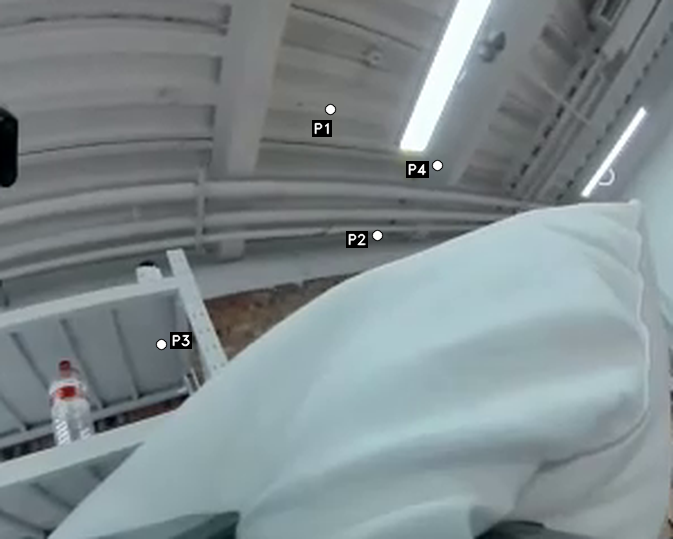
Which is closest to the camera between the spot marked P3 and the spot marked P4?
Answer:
spot marked P3
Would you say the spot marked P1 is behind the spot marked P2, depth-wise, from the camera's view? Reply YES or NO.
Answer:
NO
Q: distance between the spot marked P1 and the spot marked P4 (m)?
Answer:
1.04
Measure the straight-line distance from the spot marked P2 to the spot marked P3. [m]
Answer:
2.11
